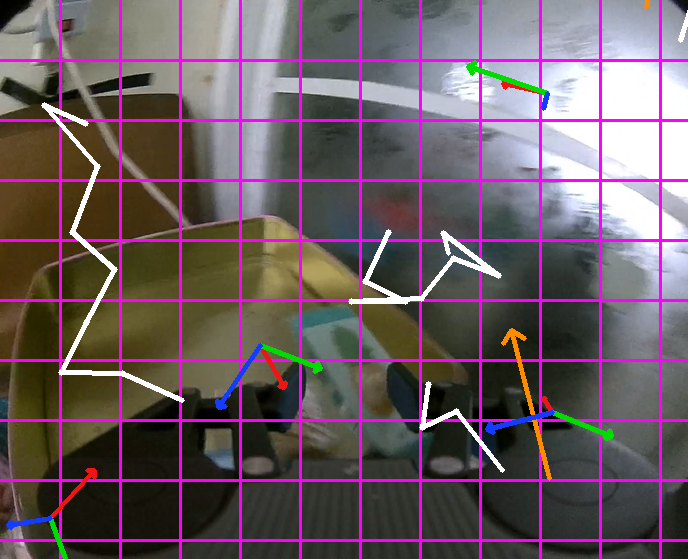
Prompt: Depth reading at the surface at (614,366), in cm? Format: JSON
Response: {"value_cm": 23.8}

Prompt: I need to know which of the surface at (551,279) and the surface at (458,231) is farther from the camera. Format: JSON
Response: {"value": "surface at (458,231)"}

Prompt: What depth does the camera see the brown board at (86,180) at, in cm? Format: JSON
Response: {"value_cm": 26.0}

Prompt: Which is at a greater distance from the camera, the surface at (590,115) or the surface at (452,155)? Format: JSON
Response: {"value": "surface at (452,155)"}

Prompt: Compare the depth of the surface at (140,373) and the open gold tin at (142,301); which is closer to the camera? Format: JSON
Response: {"value": "surface at (140,373)"}

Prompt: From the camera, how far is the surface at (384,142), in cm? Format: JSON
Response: {"value_cm": 31.7}

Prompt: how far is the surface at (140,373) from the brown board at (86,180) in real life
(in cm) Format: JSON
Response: {"value_cm": 23.5}

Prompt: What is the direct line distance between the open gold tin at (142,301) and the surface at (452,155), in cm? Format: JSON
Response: {"value_cm": 36.5}

